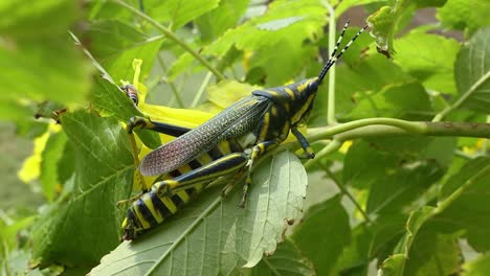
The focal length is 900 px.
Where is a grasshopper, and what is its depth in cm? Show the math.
Position in the image: (221, 145)
Edge pixels: (123, 223), (365, 26)
Size in pixels = √((365 - 123)² + (223 - 26)²) = 312 px
Actual size ≈ 6.3 cm
Depth = focal length × actual size / size in pixels = 900 × 6.3 / 312 = 18.2 cm
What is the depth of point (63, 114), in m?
0.19
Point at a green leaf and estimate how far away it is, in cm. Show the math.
Position in the image: (89, 194)
Edge pixels: (67, 263), (110, 118)
Size in pixels = √((110 - 67)² + (263 - 118)²) = 151 px
Actual size ≈ 3.2 cm
Depth = focal length × actual size / size in pixels = 900 × 3.2 / 151 = 19.1 cm
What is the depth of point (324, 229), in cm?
24.0
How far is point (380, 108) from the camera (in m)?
0.23
